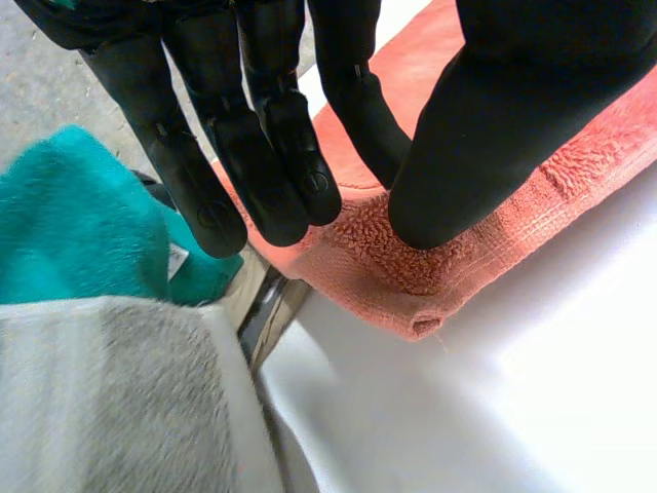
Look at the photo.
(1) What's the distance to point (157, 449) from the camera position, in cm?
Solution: 15.3
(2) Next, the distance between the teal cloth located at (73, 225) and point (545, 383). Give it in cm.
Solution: 23.2
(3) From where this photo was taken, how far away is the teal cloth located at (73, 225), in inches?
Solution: 8.1
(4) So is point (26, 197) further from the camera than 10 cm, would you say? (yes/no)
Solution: yes
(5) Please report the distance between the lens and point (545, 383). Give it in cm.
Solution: 15.8
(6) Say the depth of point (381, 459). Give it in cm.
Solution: 17.3
